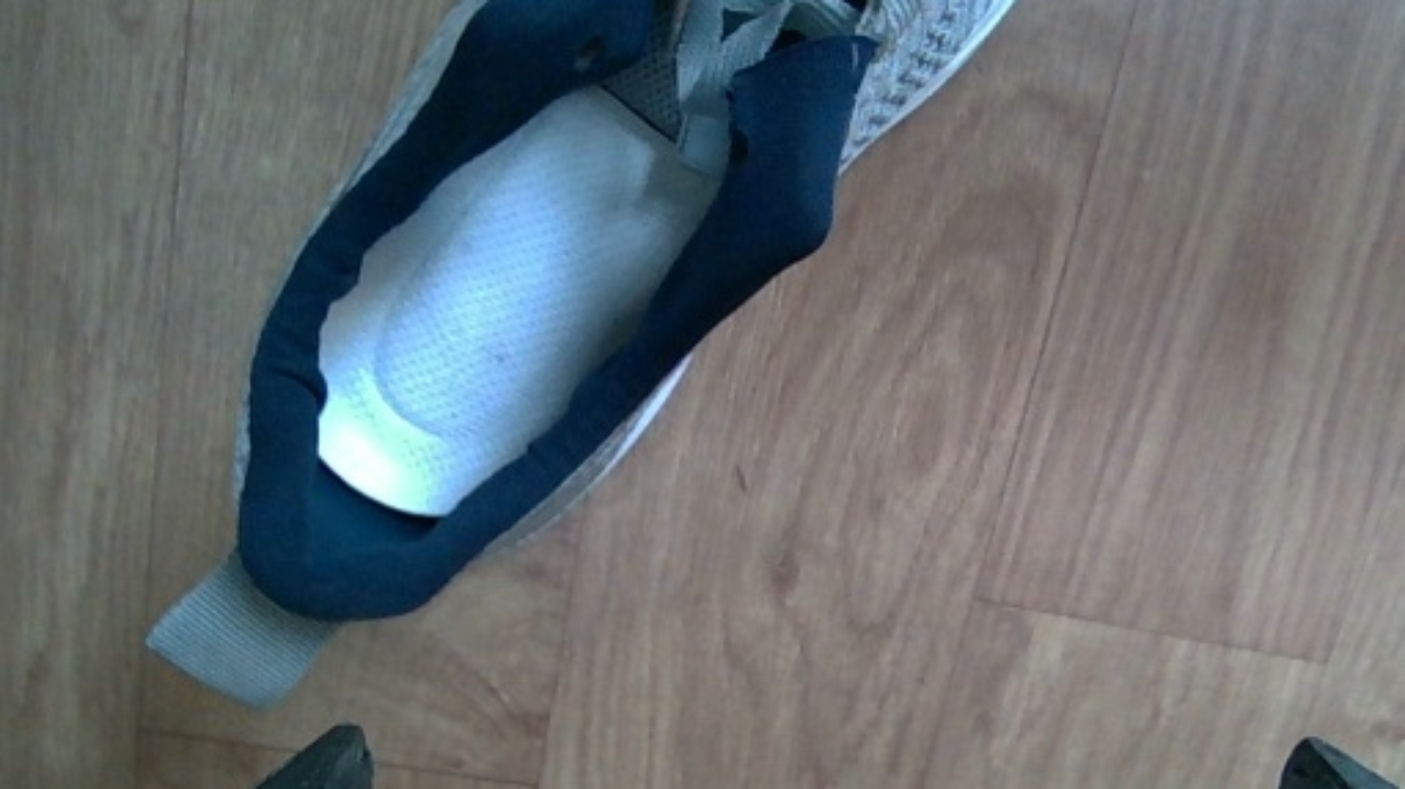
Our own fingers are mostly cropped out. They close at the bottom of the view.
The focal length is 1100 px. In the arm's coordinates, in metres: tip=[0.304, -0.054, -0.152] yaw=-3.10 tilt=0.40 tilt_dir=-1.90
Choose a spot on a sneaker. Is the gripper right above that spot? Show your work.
Sneaker: at (691, 28)
Going straight down, the gripper lands at: (659, 497)
Error right in the image ≈ -0.002 m
Error up in the image ≈ 0.087 m
Image right, in the arm's axes = (cos(yaw), sin(yaw)) = (cos(-3.10), sin(-3.10)) = (-0.999, -0.042)
Image up, in the arm's axes = (-sin(yaw), cos(yaw)) = (0.042, -0.999)
Move = error right · image right + error up · image up = -0.002 · (-0.999, -0.042) + 0.087 · (0.042, -0.999) = (0.006, -0.087) m
Target = tip + move = (0.304, -0.054) + (0.006, -0.087) = (0.310, -0.141) m
Distance to move = √(0.006² + (-0.087)²) = 0.087 m
Lined up (within 0.02 m)? 0.087 ≥ 0.02, so no
